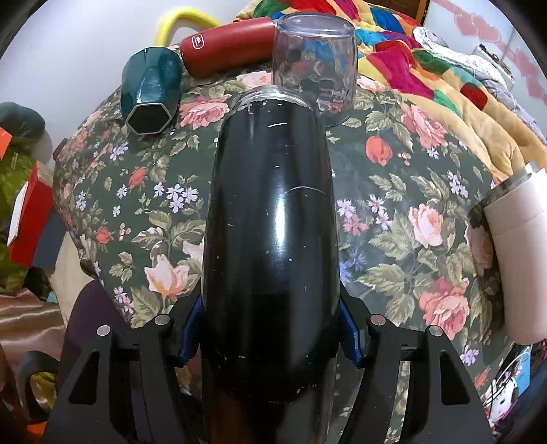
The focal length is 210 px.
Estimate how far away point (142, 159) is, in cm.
16.9
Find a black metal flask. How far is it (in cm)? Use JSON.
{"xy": [270, 338], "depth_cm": 6.7}
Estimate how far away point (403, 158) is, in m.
0.138
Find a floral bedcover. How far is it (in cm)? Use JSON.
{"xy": [418, 258], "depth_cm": 11.6}
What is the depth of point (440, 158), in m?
0.134
